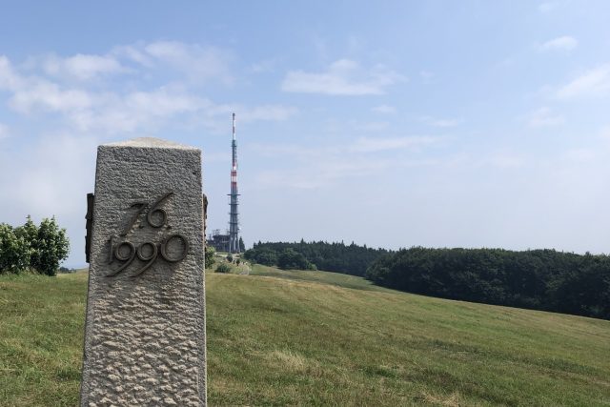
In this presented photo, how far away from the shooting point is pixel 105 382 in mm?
5430

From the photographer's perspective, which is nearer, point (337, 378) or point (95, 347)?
point (95, 347)

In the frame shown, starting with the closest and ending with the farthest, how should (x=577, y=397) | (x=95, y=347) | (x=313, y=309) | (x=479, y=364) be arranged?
(x=95, y=347) → (x=577, y=397) → (x=479, y=364) → (x=313, y=309)

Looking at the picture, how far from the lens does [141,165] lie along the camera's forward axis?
5.70m

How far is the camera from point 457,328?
3002 centimetres

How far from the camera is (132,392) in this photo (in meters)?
5.48

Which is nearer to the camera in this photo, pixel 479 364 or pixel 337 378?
pixel 337 378

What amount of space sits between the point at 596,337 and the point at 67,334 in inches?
1509

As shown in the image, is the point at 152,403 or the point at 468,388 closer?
the point at 152,403

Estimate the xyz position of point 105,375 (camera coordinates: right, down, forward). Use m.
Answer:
(-2.24, 1.93, 5.44)

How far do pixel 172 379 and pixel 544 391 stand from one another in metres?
12.9

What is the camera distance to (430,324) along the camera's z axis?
2986 cm

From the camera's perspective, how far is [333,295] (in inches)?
1690

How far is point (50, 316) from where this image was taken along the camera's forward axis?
15.7 metres

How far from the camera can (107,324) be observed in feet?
18.0

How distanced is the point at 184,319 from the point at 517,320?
134 ft

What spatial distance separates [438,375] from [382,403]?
4.95 m

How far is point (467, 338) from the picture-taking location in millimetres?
25328

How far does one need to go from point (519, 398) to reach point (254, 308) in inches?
645

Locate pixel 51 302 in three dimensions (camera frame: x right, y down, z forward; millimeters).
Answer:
(-9789, 3834, 18719)

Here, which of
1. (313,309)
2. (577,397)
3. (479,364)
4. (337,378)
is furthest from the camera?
(313,309)

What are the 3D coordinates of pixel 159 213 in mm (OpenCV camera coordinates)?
(-1707, 123, 5684)

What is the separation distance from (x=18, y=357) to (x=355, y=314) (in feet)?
73.4
